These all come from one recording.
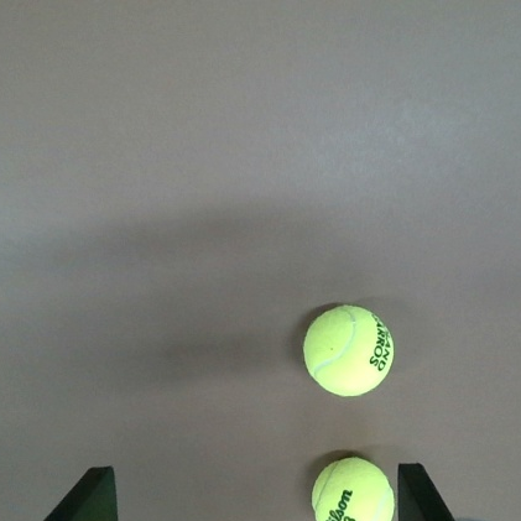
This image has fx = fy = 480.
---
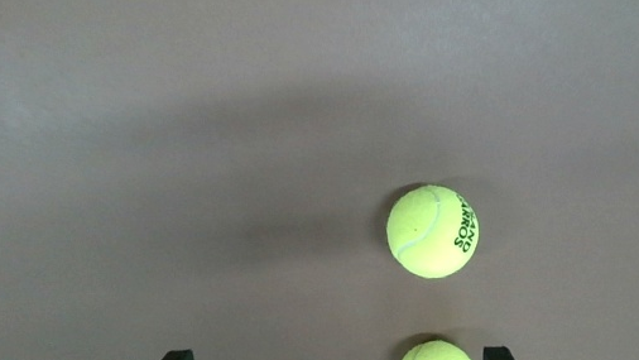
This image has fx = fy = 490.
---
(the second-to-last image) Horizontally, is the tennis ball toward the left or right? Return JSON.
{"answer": "right"}
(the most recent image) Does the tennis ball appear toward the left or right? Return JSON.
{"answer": "right"}
